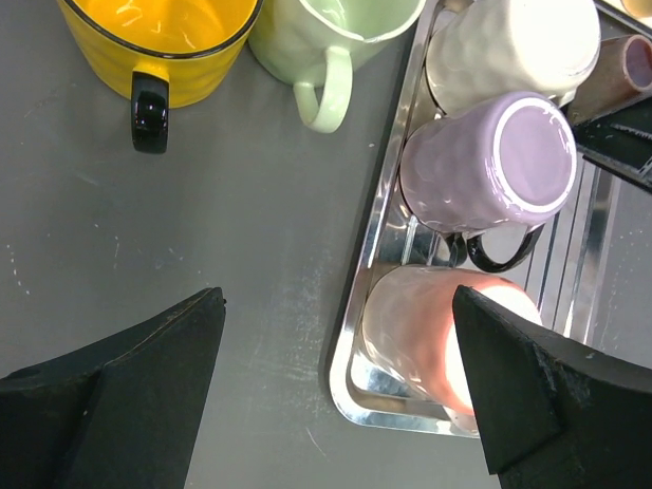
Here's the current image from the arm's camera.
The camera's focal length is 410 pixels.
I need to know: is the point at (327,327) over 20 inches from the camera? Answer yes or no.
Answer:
No
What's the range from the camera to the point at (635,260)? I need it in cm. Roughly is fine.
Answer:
42 centimeters
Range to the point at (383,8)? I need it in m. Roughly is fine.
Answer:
0.25 meters
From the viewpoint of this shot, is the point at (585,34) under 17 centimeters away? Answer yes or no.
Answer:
No
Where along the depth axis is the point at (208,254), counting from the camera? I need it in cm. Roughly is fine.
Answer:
26 centimeters
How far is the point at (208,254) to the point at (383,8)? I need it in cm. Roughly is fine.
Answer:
18 centimeters
